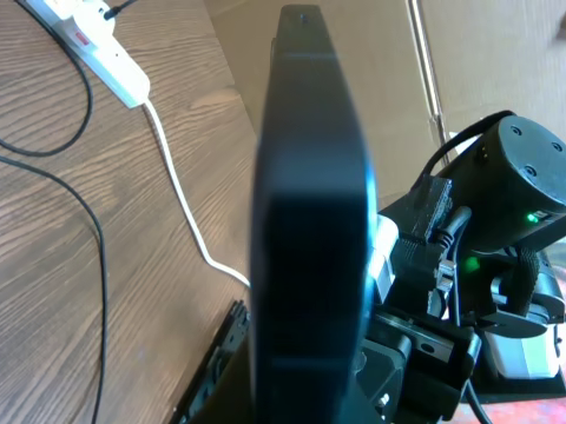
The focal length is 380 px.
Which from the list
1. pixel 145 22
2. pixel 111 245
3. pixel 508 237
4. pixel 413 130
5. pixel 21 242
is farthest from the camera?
pixel 413 130

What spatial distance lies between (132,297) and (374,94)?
2.225 feet

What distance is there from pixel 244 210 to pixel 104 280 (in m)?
0.422

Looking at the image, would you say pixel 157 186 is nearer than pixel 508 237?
No

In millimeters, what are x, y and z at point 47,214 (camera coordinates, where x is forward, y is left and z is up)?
(430, 270, -3)

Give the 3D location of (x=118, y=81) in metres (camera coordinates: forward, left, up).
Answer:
(0.547, 0.238, 0.189)

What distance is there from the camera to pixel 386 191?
3.247 feet

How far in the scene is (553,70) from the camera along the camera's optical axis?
0.780m

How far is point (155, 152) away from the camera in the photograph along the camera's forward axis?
0.625m

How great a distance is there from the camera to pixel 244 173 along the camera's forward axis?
2.976 ft

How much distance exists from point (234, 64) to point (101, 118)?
0.486m

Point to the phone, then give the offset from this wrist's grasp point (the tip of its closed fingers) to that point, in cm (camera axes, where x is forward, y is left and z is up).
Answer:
(315, 212), offset (-5.0, -0.7, 3.4)

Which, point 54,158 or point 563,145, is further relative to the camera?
point 54,158

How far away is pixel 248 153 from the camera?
94.4 centimetres

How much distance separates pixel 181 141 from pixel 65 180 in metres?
0.264

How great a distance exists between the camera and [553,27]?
74.9 cm

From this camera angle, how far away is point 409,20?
80.5 centimetres

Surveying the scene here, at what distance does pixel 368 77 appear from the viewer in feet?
2.868
